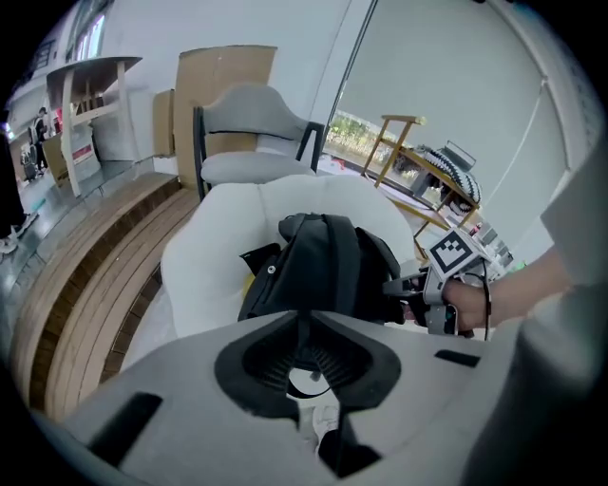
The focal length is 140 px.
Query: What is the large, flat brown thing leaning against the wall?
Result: It is a sheet of cardboard.
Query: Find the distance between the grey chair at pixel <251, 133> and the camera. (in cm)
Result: Somewhere near 61.5cm.
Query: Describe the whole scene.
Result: This is a fisheye view of an indoor room, with a black bag resting on a padded white seat in front of the gripper. Behind it are a grey chair, cardboard against a white wall and a wooden frame holding some items, with wooden steps and a table to the left. A person's hand is holding a device with a black-and-white square marker on the right.
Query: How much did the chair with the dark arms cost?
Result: I can't tell what the chair cost from the photo.
